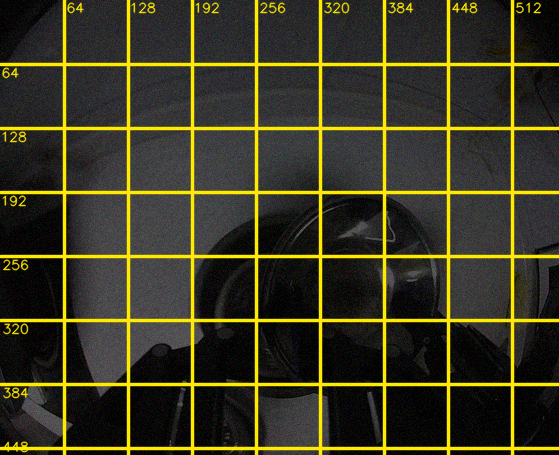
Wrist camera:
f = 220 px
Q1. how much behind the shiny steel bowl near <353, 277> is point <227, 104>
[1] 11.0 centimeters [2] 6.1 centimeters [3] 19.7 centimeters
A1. 1

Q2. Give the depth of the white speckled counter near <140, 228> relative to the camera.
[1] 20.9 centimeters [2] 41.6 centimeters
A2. 1

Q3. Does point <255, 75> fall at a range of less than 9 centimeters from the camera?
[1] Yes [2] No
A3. 2

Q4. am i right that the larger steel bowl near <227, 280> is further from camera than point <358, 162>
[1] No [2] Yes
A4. 1

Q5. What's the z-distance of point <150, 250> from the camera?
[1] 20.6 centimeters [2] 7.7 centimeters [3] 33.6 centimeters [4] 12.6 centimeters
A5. 1

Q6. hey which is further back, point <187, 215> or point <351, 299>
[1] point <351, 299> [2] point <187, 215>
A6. 2

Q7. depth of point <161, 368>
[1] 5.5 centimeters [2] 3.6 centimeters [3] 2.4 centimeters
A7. 1

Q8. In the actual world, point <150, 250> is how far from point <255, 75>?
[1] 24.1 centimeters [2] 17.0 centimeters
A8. 1

